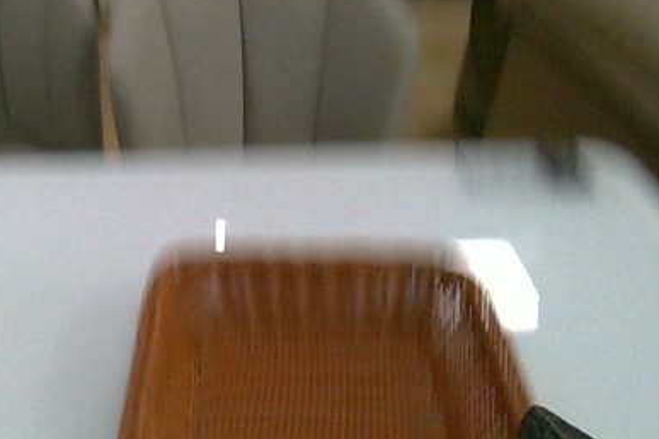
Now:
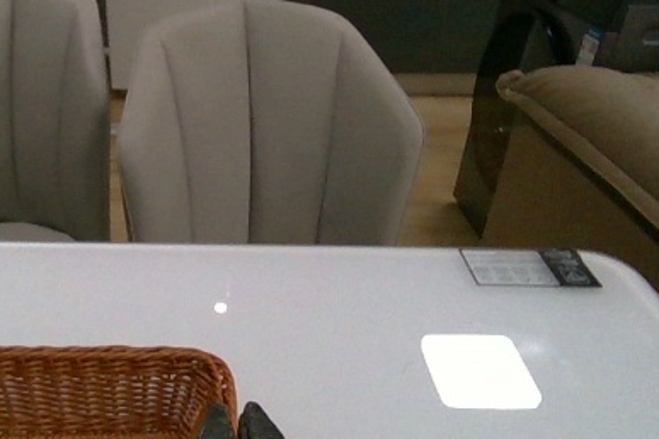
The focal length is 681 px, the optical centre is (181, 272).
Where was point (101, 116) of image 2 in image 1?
[88, 33]
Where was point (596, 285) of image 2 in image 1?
[589, 189]
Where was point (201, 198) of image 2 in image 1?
[194, 114]
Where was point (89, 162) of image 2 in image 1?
[78, 82]
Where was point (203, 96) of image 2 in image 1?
[192, 7]
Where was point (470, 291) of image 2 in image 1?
[469, 198]
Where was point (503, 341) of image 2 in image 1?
[503, 245]
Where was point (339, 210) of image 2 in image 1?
[334, 122]
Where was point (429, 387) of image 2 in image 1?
hidden
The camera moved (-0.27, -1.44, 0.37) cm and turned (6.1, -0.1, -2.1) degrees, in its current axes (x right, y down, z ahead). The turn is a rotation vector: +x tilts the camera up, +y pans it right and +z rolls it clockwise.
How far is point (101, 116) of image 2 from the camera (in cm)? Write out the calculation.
Same point in image 1: (88, 33)
Lens distortion: small
Without the rotation = (88, 33) rotated by (-6.1, 0.1, 2.1) degrees = (99, 109)
Parallax in y = 109 - 116 = -7 px, too small to triangulate
Depth ≈ 111.6 cm
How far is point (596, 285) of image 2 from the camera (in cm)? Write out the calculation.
Same point in image 1: (589, 189)
Lens distortion: small
Without the rotation = (589, 189) rotated by (-6.1, 0.1, 2.1) degrees = (590, 277)
Parallax in y = 277 - 285 = -8 px, too small to triangulate
Depth ≈ 74.3 cm
